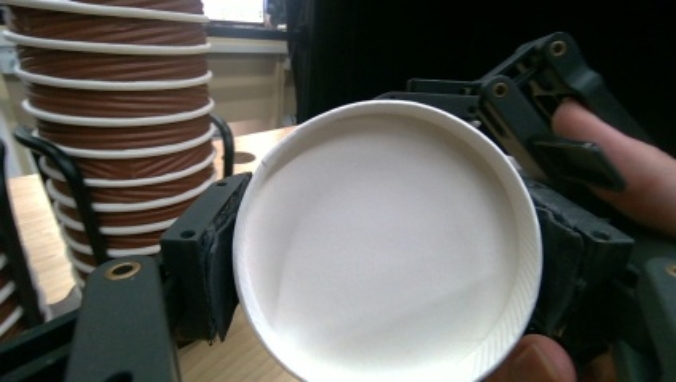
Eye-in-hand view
More than 30 cm between the camera and the spot at pixel [55, 89]?
a: Yes b: No
b
Could you estimate how far the spot at pixel [225, 231] is from the camera?
a: 4.5 cm b: 8.3 cm c: 2.4 cm d: 15.3 cm
b
Report the depth value at the spot at pixel [182, 309].
a: 7.5 cm b: 3.5 cm
a
Of the spot at pixel [383, 81] and the spot at pixel [190, 24], which sits deeper in the scene?
a: the spot at pixel [190, 24] b: the spot at pixel [383, 81]
b
Find the real distance, not the image one, between the spot at pixel [383, 81] and the spot at pixel [190, 24].
a: 146.0 cm b: 96.0 cm
a
Please give distance of the spot at pixel [121, 272] from the spot at pixel [182, 309]. In centimetres, please.
1.5 cm
Please tell me the depth of the spot at pixel [128, 365] as seen from the camera.
a: 13.3 cm b: 8.1 cm c: 3.0 cm d: 4.9 cm
d
What distance separates the spot at pixel [121, 272] from the camera?
a: 0.9 cm b: 6.9 cm c: 1.8 cm d: 3.6 cm
b
